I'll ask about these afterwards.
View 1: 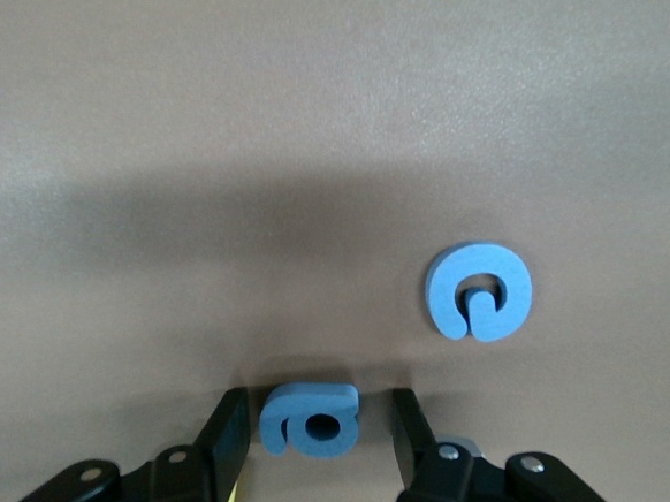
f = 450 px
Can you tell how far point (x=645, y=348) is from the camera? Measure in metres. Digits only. 0.142
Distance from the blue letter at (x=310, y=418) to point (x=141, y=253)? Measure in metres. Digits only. 0.078
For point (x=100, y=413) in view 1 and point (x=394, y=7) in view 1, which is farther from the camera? point (x=100, y=413) in view 1
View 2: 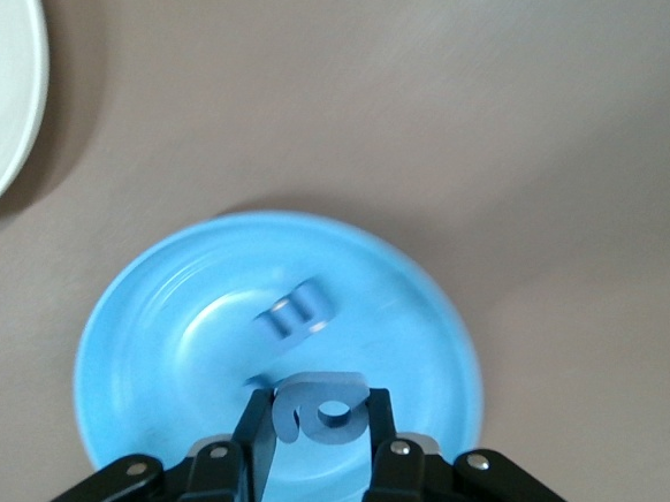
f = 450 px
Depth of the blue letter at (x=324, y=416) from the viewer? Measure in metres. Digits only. 0.155
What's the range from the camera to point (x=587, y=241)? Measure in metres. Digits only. 0.219
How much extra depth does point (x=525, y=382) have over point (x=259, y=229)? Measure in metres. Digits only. 0.032
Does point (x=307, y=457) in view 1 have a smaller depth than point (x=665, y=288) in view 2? Yes
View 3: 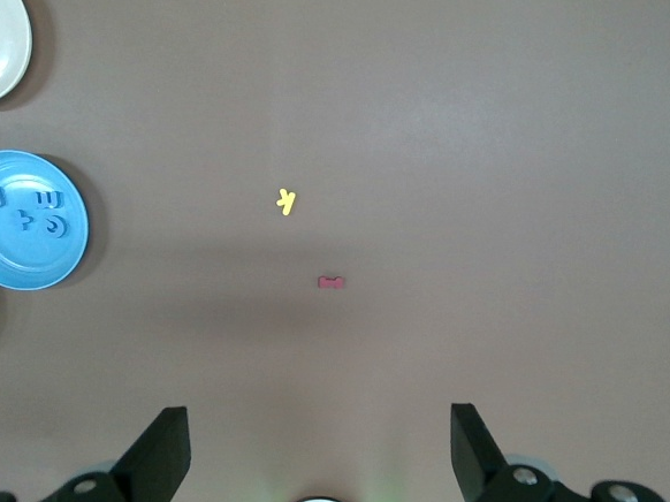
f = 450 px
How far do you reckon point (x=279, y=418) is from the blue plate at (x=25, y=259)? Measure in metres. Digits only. 0.444
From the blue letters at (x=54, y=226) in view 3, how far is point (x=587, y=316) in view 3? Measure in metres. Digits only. 0.784
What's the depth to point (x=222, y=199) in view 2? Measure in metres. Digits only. 0.225
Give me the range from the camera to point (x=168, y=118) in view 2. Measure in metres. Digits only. 0.217
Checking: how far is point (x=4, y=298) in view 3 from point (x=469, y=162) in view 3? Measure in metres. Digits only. 0.718
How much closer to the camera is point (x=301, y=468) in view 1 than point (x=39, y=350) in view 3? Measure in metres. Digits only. 0.540
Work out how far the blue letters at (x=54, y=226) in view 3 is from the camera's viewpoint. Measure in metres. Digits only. 0.650
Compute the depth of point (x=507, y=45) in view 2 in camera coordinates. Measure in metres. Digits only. 0.201
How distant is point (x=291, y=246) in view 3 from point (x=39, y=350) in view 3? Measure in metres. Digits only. 0.430
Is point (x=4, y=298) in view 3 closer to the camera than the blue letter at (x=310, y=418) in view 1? No
